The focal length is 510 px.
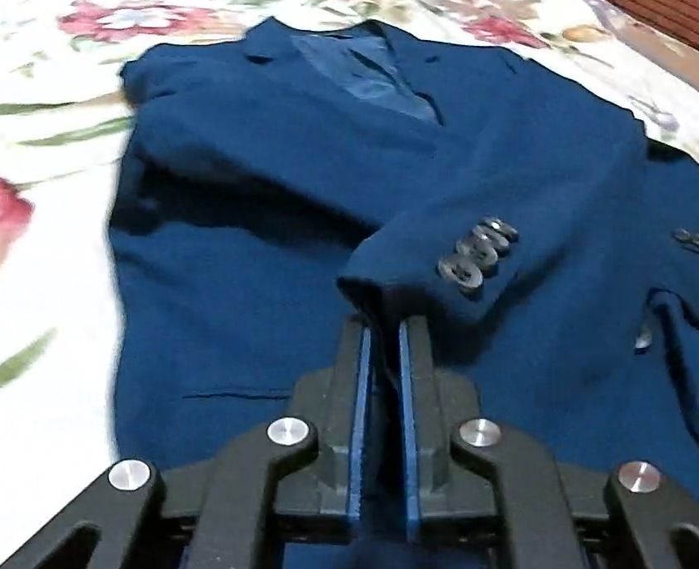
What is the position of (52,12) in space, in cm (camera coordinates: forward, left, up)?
(50.6, 38.4, 32.1)

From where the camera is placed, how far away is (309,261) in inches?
9.63

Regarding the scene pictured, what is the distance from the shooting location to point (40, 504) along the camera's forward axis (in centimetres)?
14.4

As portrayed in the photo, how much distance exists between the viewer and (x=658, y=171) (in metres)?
0.359

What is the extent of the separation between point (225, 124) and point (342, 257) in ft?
0.327

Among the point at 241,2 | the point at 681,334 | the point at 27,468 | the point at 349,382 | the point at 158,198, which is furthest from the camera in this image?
the point at 241,2

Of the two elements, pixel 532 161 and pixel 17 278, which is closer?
pixel 17 278

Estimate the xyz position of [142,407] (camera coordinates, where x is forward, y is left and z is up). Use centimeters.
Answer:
(16.8, 7.2, -4.5)

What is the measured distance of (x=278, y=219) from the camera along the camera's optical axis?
257 millimetres

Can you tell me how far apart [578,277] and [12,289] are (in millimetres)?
276

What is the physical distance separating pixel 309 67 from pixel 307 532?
16.56 inches

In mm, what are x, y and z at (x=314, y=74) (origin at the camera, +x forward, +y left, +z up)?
(414, 32, 177)

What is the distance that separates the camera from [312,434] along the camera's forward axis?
82mm

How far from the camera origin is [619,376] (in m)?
0.200

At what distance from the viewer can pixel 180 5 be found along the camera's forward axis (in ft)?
1.887

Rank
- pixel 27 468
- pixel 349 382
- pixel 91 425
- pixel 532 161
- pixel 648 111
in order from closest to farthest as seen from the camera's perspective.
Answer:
1. pixel 349 382
2. pixel 27 468
3. pixel 91 425
4. pixel 532 161
5. pixel 648 111

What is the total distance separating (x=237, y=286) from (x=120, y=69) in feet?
0.909

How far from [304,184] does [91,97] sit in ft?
0.759

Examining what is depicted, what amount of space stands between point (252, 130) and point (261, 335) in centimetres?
12.7

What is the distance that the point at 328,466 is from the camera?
7.8 cm

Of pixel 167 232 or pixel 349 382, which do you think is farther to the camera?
pixel 167 232

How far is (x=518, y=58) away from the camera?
0.500 m

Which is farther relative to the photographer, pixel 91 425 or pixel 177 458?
pixel 91 425
